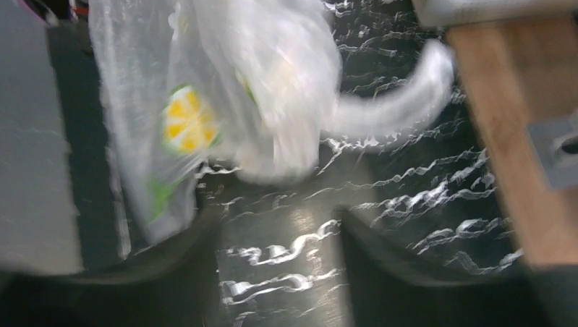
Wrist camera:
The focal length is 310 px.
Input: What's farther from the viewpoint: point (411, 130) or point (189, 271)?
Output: Point (411, 130), it's more distant.
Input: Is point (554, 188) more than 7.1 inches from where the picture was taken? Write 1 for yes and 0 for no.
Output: 1
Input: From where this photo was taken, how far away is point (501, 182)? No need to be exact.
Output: Approximately 17 inches.
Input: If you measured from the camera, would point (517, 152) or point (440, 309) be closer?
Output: Point (440, 309) is in front.
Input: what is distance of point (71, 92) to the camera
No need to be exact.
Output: The camera is 16 inches from point (71, 92).
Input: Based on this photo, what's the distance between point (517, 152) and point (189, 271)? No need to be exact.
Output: Somewhere around 20 inches.
